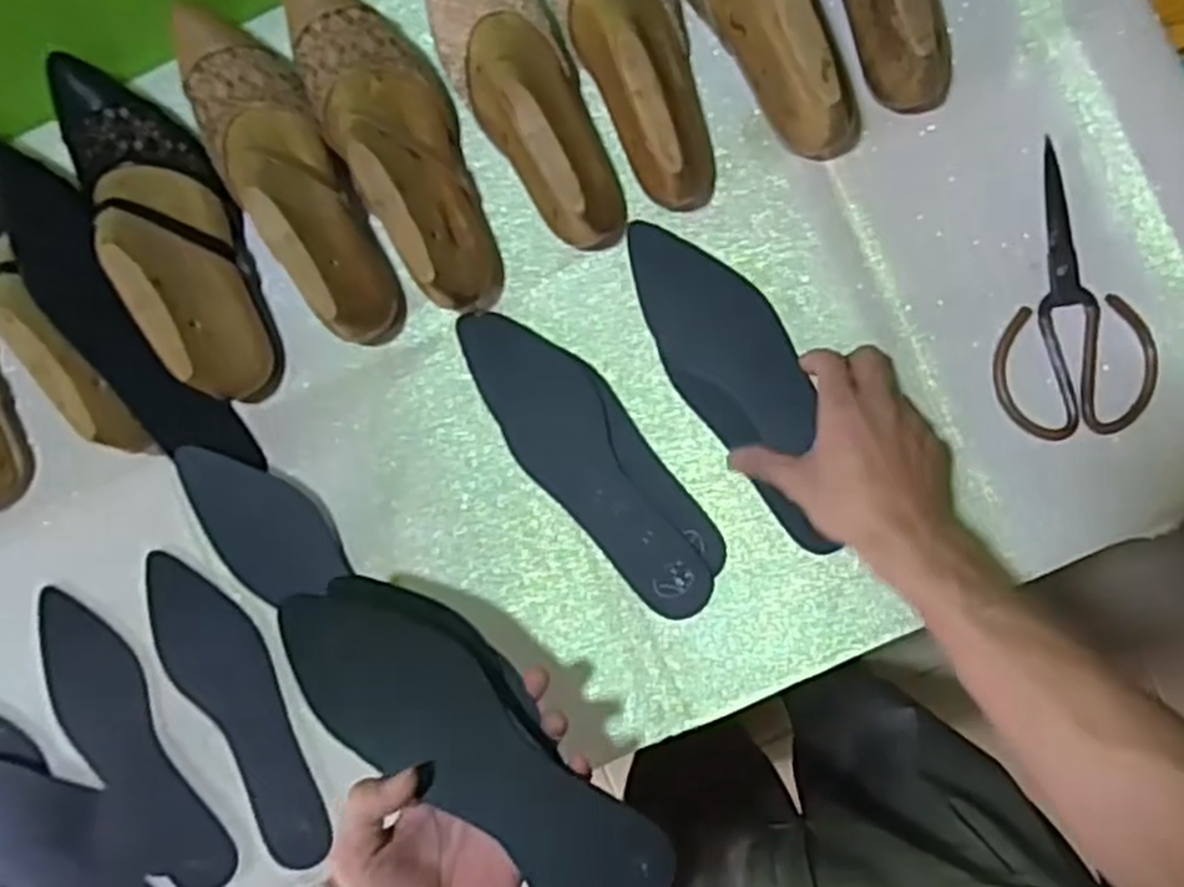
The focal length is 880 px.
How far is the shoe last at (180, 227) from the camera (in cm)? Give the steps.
Opposite edges: (52, 54), (266, 398)
Actual size ≈ 27.9 cm
Size in the image = √((266 − 52)² + (398 − 54)²) = 405 px
Distance = focal length × actual size ÷ size in the image = 880 × 27.9 ÷ 405 = 60.6 cm
